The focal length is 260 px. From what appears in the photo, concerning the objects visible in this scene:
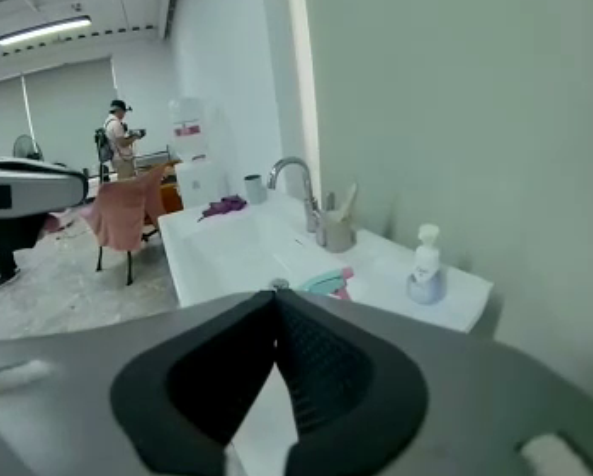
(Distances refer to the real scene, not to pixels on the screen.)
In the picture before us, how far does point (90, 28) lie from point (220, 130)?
3.508 meters

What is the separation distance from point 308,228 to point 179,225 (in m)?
0.531

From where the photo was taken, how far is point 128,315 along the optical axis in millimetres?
1605

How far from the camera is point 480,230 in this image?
1.839 feet

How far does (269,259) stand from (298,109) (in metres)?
0.578

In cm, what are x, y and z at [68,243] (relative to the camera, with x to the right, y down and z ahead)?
(-269.6, 24.4, 251.2)

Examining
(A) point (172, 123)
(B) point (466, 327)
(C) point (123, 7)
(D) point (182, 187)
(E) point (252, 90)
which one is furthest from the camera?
(C) point (123, 7)

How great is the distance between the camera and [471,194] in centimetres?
54.6

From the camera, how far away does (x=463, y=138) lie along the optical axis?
506mm

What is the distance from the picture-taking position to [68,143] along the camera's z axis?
3.188 meters

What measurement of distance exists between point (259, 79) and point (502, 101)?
87.7cm

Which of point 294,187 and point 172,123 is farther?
point 172,123

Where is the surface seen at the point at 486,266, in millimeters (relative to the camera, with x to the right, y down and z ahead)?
(459, 91, 575)

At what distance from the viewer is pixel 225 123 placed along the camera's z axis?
5.054 feet

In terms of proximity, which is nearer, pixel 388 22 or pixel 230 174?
pixel 388 22

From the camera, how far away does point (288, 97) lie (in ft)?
2.875

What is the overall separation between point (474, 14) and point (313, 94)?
64.6cm

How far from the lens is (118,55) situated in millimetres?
2859

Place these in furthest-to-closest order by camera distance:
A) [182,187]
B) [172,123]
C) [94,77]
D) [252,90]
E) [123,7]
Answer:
1. [94,77]
2. [123,7]
3. [182,187]
4. [172,123]
5. [252,90]

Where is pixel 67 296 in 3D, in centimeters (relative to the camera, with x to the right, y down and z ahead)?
(-182.8, 60.4, 172.1)

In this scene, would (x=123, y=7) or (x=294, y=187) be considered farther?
(x=123, y=7)

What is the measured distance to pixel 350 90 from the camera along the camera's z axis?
28.68 inches

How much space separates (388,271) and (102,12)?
14.266 feet
